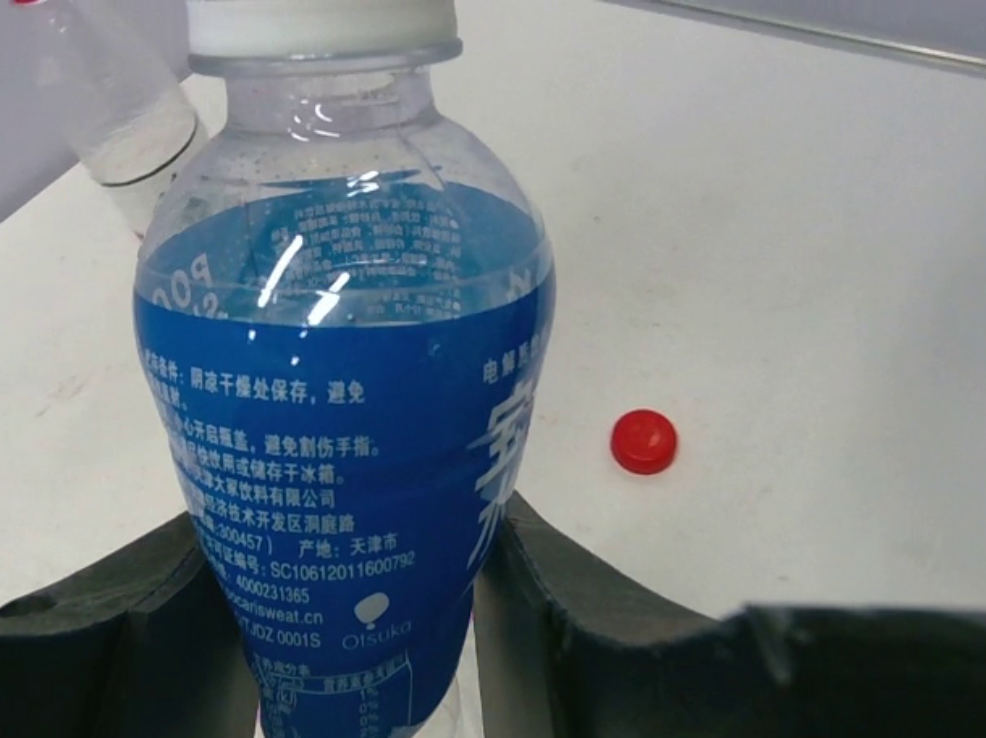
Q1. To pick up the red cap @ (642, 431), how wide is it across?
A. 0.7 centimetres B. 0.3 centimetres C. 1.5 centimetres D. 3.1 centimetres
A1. D. 3.1 centimetres

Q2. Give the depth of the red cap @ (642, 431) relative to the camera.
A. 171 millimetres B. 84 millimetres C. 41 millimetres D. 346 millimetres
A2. D. 346 millimetres

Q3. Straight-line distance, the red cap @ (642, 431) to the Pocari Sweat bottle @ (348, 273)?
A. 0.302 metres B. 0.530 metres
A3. A. 0.302 metres

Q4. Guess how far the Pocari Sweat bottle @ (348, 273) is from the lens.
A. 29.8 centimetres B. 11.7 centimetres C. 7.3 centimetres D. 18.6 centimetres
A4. C. 7.3 centimetres

